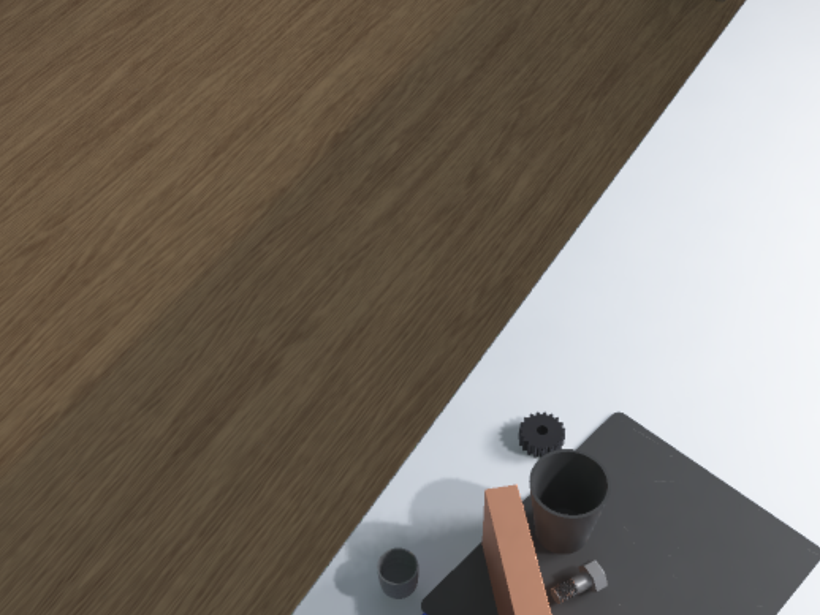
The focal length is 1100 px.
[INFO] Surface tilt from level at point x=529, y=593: 0 deg
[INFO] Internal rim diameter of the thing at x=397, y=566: 1.3 inches
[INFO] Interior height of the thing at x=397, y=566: 1.0 inches
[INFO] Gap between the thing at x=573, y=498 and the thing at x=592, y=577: 0.6 inches
